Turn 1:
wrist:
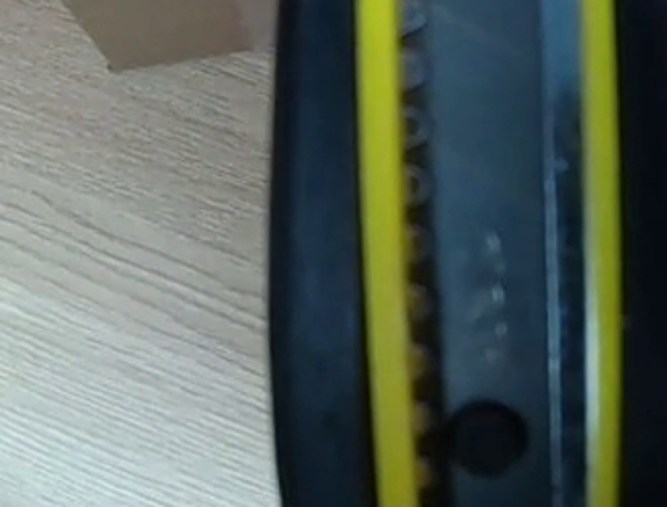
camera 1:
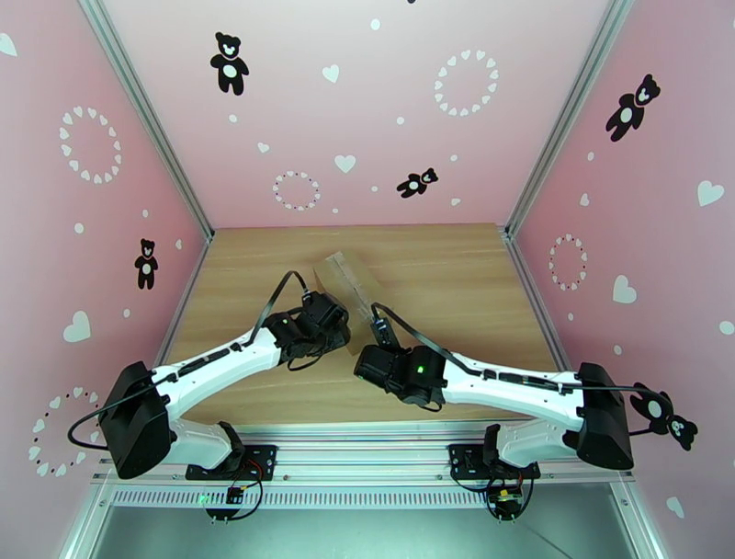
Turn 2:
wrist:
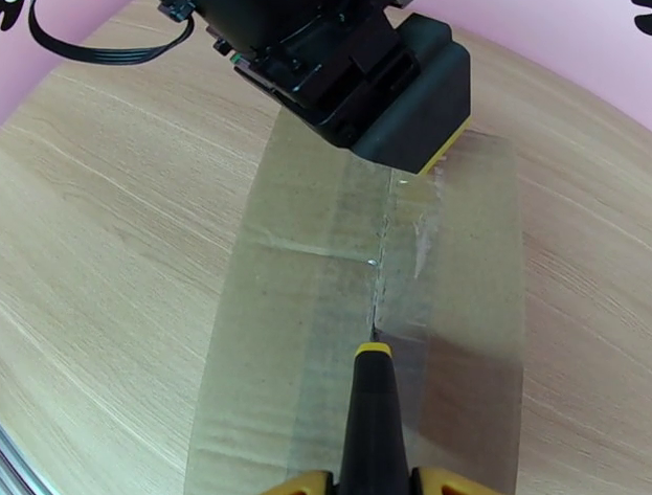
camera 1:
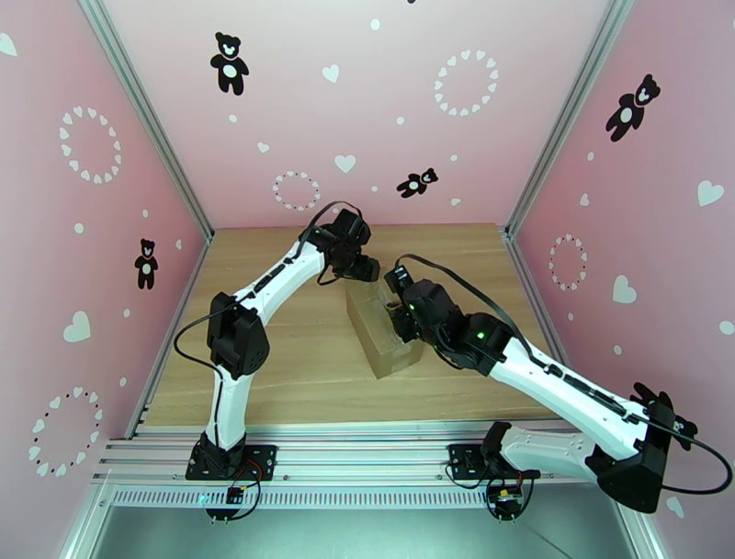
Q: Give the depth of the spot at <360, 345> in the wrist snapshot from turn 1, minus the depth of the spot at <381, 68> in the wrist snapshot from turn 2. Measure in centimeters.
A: -8.6 centimeters
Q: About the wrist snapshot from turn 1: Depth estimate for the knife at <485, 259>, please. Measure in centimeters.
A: ~6.1 centimeters
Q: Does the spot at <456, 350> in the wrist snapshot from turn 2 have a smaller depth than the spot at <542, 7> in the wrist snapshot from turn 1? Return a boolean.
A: False
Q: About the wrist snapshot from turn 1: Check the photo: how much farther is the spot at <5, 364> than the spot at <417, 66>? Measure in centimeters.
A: ~15.4 centimeters
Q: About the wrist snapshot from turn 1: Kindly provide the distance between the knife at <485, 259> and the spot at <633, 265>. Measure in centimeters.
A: ~1.1 centimeters
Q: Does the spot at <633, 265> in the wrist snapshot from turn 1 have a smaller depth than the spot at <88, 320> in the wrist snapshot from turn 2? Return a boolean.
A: True
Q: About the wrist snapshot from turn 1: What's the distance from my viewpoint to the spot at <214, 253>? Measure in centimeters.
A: ~22.0 centimeters
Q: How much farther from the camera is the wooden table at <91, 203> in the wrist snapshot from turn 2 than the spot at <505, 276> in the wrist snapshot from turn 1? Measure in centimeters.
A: 34.7 centimeters
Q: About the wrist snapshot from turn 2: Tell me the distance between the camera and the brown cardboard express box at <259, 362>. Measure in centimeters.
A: ~17.8 centimeters
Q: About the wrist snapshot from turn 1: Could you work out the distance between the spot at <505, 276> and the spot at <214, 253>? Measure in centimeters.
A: ~16.5 centimeters
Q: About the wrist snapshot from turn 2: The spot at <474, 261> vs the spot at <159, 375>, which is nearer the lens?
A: The spot at <474, 261>
